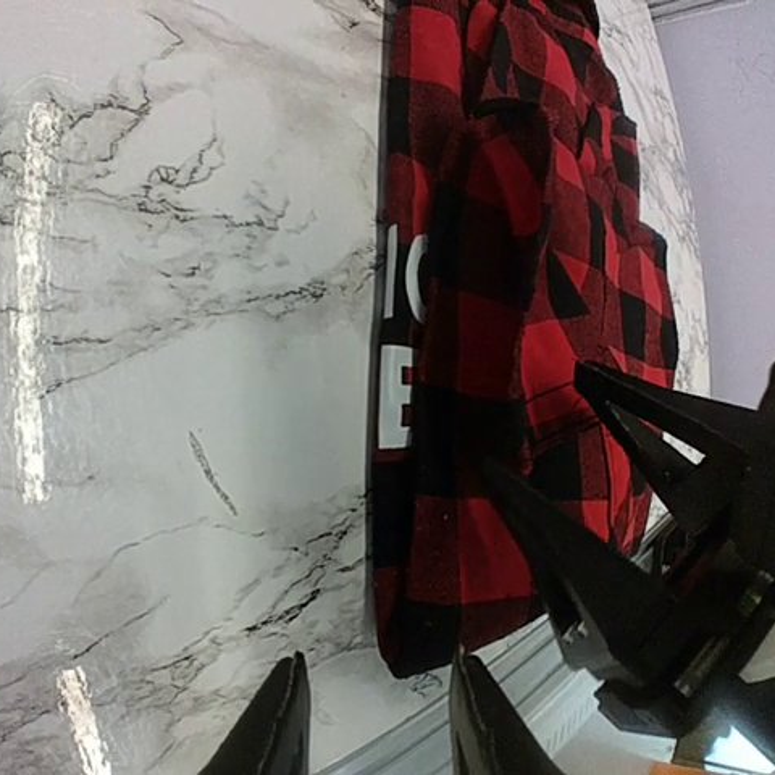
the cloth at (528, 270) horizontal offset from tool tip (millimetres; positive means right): +56
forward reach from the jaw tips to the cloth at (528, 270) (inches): 5.3
